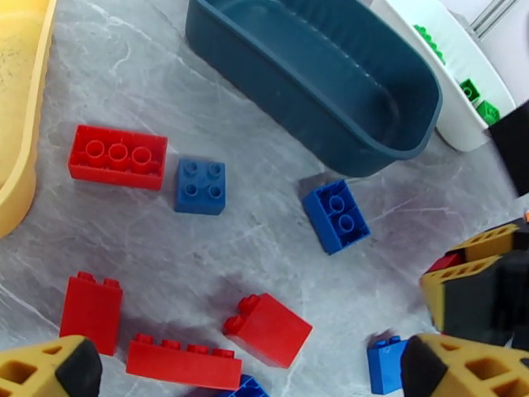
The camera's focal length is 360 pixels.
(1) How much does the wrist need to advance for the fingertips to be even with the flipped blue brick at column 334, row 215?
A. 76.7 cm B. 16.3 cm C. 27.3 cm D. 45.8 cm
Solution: B
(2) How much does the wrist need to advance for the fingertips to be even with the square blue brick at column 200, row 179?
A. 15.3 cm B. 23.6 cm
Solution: A
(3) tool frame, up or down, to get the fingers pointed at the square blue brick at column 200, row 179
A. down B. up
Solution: A
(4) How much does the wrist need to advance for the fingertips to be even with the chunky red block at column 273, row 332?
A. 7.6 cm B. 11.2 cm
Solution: A
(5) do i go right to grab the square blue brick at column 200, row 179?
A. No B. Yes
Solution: A
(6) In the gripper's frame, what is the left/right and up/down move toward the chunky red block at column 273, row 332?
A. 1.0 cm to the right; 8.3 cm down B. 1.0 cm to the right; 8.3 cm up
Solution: A
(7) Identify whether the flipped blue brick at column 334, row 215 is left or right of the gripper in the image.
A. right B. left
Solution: A
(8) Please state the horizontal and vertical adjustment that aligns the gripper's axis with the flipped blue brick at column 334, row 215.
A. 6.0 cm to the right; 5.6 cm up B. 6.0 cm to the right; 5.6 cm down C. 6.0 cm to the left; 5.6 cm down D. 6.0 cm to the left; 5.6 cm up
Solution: B
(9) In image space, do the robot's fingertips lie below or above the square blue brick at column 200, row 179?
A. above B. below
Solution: B
